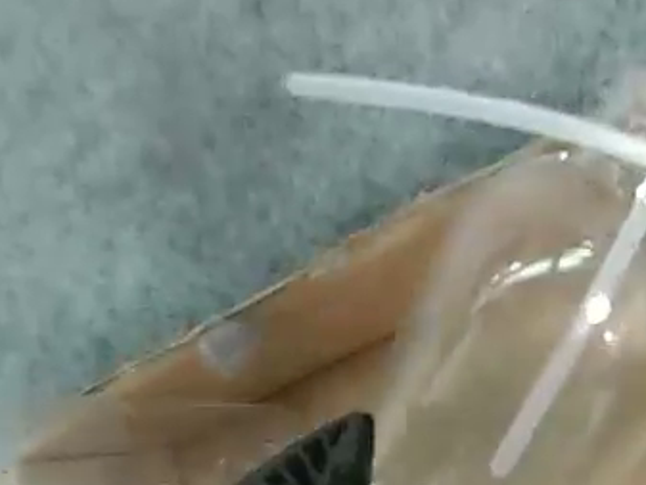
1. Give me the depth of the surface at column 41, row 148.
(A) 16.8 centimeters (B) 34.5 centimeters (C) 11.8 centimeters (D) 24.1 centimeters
D
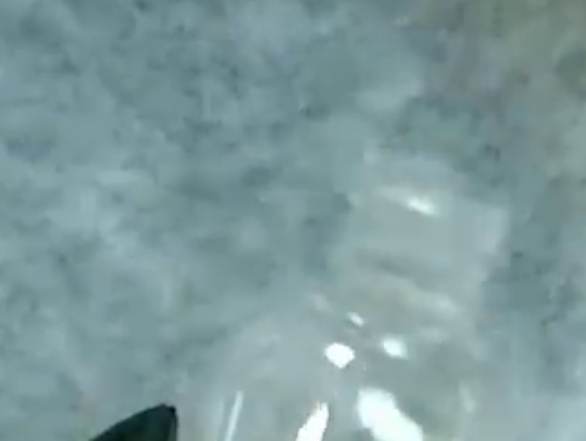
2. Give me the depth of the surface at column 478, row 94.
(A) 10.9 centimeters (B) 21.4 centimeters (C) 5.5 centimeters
A
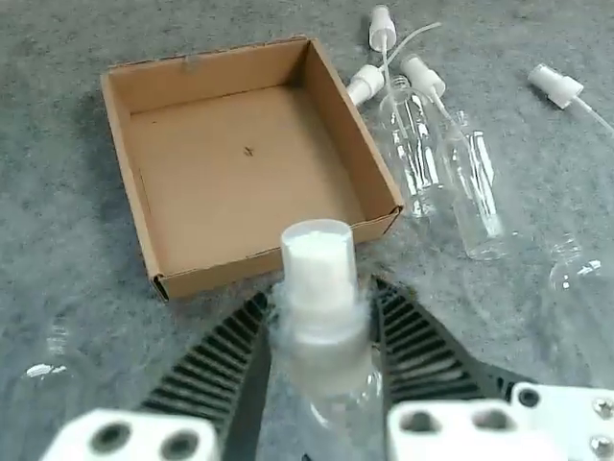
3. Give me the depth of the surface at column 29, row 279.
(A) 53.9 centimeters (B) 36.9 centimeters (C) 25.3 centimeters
C
